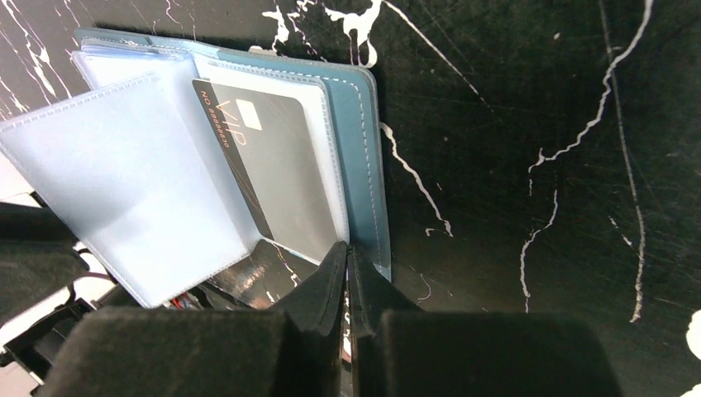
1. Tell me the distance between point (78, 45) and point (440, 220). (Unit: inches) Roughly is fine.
8 inches.
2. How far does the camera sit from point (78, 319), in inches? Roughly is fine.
14 inches.
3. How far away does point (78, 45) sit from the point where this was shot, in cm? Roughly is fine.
18 centimeters.
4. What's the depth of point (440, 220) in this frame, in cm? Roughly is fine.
12 centimeters.
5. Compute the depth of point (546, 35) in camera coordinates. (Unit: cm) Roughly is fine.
7 centimeters.
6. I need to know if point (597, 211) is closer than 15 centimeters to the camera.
Yes.
